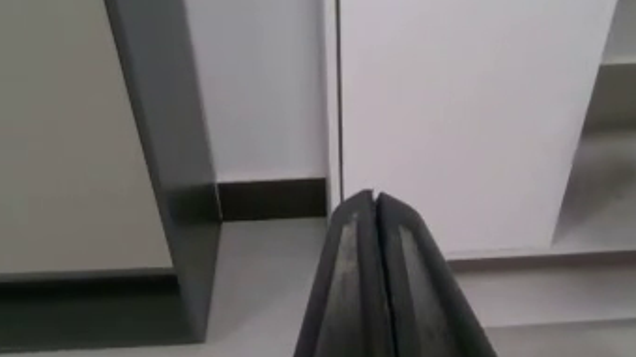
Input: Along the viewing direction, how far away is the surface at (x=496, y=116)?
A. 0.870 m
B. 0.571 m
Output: B. 0.571 m
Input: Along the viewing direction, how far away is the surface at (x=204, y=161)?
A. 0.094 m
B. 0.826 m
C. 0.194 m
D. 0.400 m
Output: B. 0.826 m
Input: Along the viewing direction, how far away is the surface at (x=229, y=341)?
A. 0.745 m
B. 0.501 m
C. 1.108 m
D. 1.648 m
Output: A. 0.745 m
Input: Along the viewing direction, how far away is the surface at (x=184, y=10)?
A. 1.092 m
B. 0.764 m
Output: B. 0.764 m
